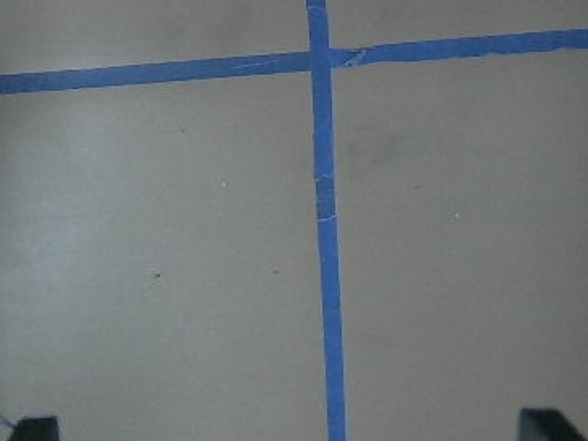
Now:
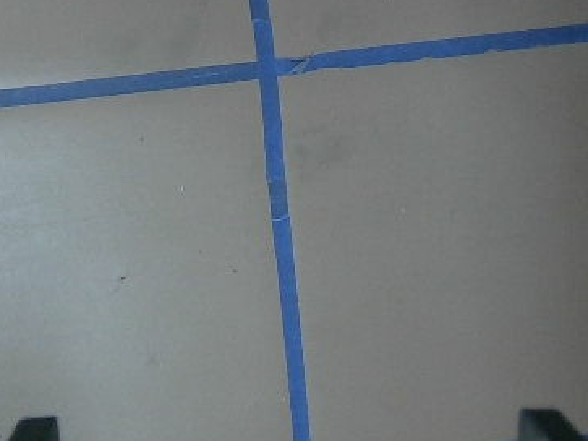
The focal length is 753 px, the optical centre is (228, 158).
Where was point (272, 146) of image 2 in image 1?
[322, 143]
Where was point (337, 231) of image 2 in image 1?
[387, 234]
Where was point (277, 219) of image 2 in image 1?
[324, 220]
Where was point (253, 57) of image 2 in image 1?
[306, 47]
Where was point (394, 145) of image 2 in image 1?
[452, 145]
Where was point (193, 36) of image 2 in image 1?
[242, 22]
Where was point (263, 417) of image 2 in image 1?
[298, 424]
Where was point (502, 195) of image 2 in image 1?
[564, 202]
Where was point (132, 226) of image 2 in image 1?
[169, 221]
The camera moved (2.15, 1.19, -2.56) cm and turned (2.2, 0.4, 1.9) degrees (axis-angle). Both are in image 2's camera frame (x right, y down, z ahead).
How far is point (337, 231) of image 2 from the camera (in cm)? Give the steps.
Match in image 1: (387, 234)
Lens distortion: small
Without the rotation = (387, 234) rotated by (-2.2, -0.4, -1.9) degrees = (385, 258)
Disparity in x = 385 − 337 = 48 px
Pixels from centre = 385 − 228 = 157 px
Depth = (focal length × move right − pixels from centre × move ahead) ÷ disparity = (753 × 2.15 − 157 × (-2.56)) ÷ 48 = (1618.95 − (-401.92)) ÷ 48 = 2020.87 ÷ 48 = 42.1 cm
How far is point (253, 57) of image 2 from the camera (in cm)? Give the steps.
Match in image 1: (306, 47)
Lens distortion: small
Without the rotation = (306, 47) rotated by (-2.2, -0.4, -1.9) degrees = (297, 74)
Disparity in x = 297 − 253 = 44 px
Pixels from centre = 297 − 228 = 69 px
Depth = (focal length × move right − pixels from centre × move ahead) ÷ disparity = (753 × 2.15 − 69 × (-2.56)) ÷ 44 = (1618.95 − (-176.64)) ÷ 44 = 1795.59 ÷ 44 = 40.8 cm
